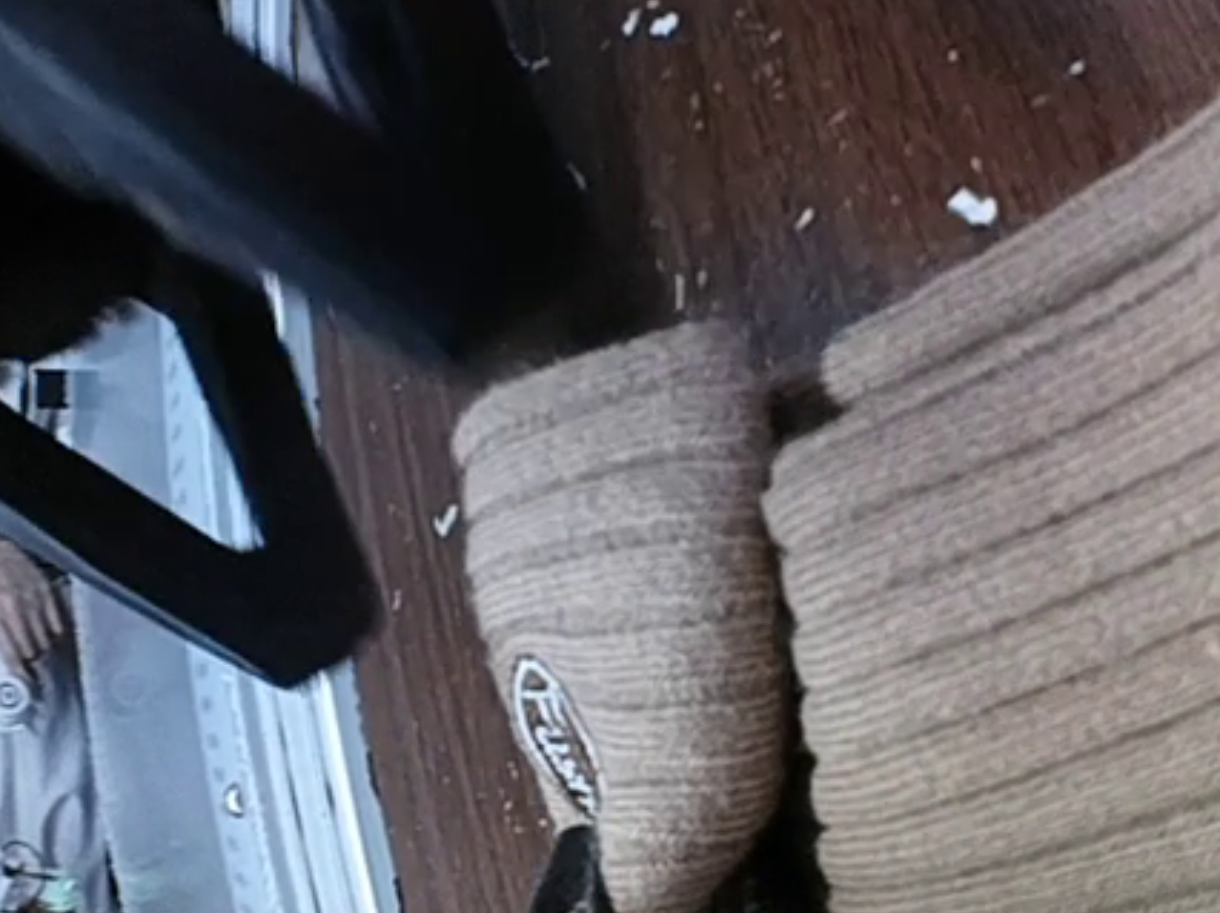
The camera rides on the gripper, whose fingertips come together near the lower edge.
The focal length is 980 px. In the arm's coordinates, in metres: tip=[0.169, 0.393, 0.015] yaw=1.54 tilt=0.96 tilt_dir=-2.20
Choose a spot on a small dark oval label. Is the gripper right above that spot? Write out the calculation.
Small dark oval label: at (559, 742)
Where the gripper would land: (722, 852)
Error right in the image ≈ 0.000 m
Error up in the image ≈ 0.018 m
Image right, in the arm's axes = (cos(yaw), sin(yaw)) = (cos(1.54), sin(1.54)) = (0.031, 1.000)
Image up, in the arm's axes = (-sin(yaw), cos(yaw)) = (-1.000, 0.031)
Move = error right * image right + error up * image up = 0.000 * (0.031, 1.000) + 0.018 * (-1.000, 0.031) = (-0.018, 0.001) m
Goal = tip + move = (0.169, 0.393) + (-0.018, 0.001) = (0.151, 0.394) m
Distance to move = sqrt((-0.018)^2 + 0.001^2) = 0.018 m
Lined up (within 0.02 m)? 0.018 < 0.02, so yes
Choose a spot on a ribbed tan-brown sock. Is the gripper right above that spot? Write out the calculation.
Ribbed tan-brown sock: at (617, 467)
Where the gripper would land: (722, 852)
Error right in the image ≈ 0.008 m (measured parallel to the ground, though from here the point appears left of the landing spot)
Error up in the image ≈ 0.044 m
Image right, in the arm's axes = (cos(yaw), sin(yaw)) = (cos(1.54), sin(1.54)) = (0.031, 1.000)
Image up, in the arm's axes = (-sin(yaw), cos(yaw)) = (-1.000, 0.031)
Move = error right * image right + error up * image up = 0.008 * (0.031, 1.000) + 0.044 * (-1.000, 0.031) = (-0.044, 0.009) m
Goal = tip + move = (0.169, 0.393) + (-0.044, 0.009) = (0.125, 0.402) m
Distance to move = sqrt((-0.044)^2 + 0.009^2) = 0.045 m
Lined up (within 0.02 m)? 0.045 >= 0.02, so no
